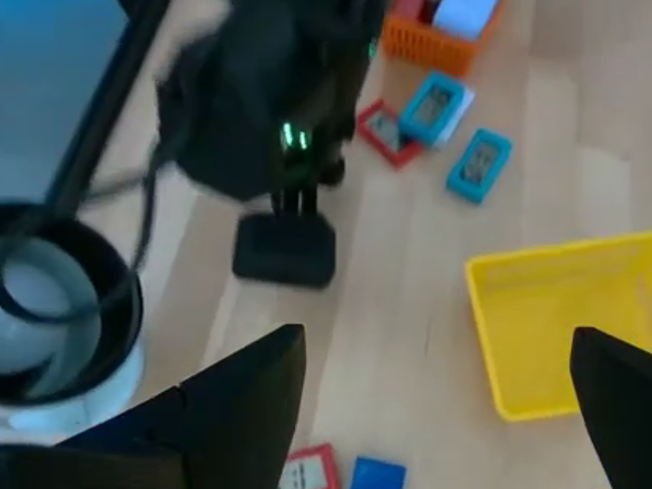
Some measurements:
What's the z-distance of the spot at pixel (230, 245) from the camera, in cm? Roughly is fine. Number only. 44
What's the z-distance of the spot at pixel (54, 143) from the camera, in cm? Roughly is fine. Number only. 161
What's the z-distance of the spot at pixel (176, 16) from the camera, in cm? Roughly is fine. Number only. 57
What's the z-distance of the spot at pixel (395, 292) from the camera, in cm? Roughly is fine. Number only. 41
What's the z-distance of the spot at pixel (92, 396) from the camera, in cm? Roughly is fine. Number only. 39
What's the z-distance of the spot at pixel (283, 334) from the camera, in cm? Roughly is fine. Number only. 10
